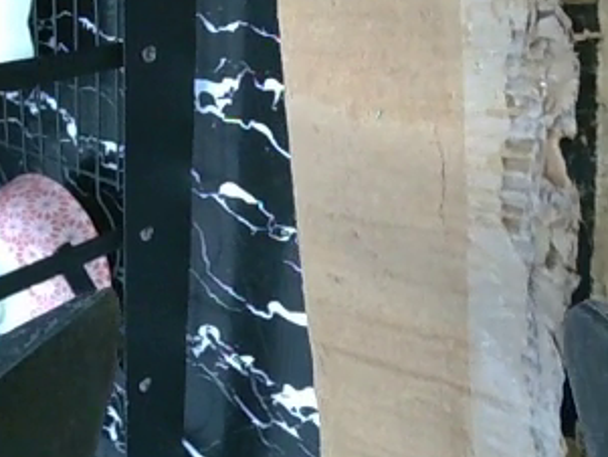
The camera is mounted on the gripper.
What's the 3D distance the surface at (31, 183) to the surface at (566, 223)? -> 415 millimetres
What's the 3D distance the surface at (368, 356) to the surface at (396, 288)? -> 23 millimetres
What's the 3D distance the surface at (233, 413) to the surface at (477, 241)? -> 373 millimetres
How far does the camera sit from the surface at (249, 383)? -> 492 millimetres
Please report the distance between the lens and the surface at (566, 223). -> 152 millimetres
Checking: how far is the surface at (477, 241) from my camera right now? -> 164 millimetres
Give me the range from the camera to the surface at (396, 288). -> 182 millimetres
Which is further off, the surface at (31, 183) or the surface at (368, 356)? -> The surface at (31, 183)
